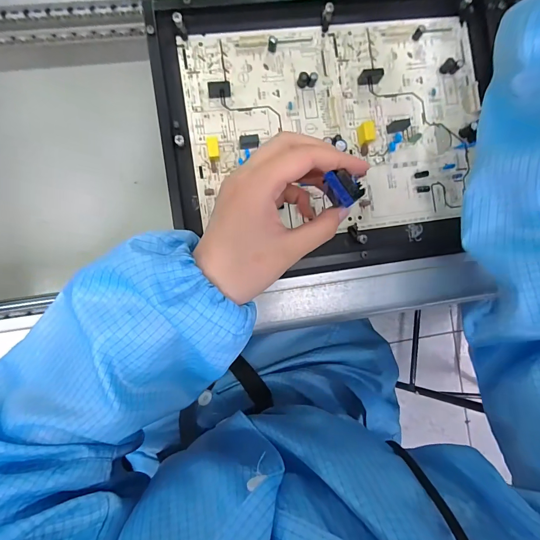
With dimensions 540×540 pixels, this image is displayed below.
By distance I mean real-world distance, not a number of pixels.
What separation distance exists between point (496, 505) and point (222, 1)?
43.1 centimetres

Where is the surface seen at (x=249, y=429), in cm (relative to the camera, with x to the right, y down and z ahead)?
(-1.8, 14.0, 28.8)

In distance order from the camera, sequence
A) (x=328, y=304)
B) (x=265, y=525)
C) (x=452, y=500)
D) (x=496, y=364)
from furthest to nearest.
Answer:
(x=328, y=304), (x=496, y=364), (x=452, y=500), (x=265, y=525)

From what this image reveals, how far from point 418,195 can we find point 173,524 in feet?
1.092

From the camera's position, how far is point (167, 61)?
302 mm

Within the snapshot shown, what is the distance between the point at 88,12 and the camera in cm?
30.3

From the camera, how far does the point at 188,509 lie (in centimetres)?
21.1

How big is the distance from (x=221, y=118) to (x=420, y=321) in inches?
33.00

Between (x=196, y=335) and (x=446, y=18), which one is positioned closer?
(x=196, y=335)

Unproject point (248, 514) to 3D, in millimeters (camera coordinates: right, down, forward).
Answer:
(-12, 131, 176)

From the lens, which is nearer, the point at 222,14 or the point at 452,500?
the point at 452,500

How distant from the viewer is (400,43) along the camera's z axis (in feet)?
1.069

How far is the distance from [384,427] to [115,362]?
1.184ft

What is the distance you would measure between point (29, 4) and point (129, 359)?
32.9 centimetres

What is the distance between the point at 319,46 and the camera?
1.045ft

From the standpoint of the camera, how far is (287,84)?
31.4cm

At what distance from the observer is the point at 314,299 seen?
0.996ft

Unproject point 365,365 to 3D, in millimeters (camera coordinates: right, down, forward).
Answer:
(134, 134, 460)

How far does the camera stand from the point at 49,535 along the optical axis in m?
0.208

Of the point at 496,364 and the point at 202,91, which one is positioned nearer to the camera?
the point at 496,364

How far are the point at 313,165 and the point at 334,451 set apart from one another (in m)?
0.194

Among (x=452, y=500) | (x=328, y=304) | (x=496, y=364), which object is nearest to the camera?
(x=452, y=500)

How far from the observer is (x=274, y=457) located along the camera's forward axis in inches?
9.58
